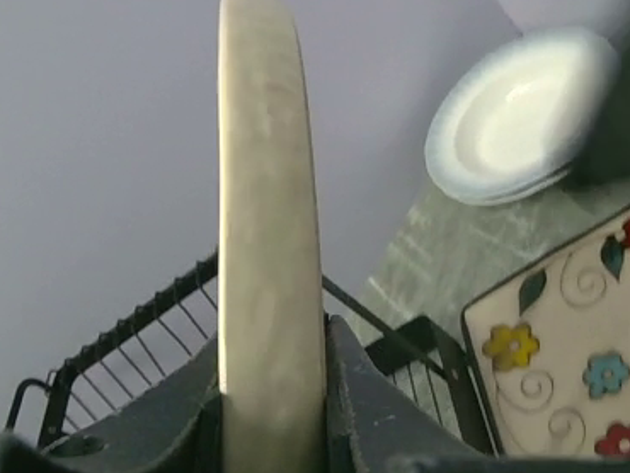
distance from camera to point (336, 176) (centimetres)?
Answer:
Approximately 72cm.
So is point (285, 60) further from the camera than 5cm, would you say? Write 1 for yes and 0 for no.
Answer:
1
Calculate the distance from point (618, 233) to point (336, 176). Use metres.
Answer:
Approximately 0.29m.
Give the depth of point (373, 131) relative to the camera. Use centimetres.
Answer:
Approximately 73cm.
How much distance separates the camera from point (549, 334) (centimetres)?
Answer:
Approximately 54cm.
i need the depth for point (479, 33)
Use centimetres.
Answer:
Approximately 79cm.
